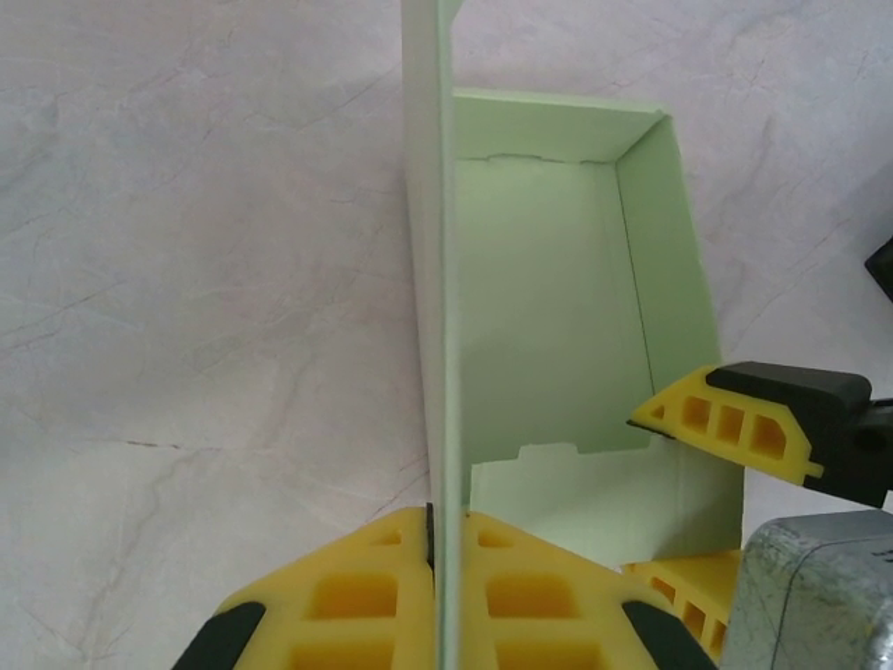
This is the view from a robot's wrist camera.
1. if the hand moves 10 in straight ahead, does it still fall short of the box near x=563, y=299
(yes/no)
No.
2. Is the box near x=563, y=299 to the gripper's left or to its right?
For the box near x=563, y=299, it's right.
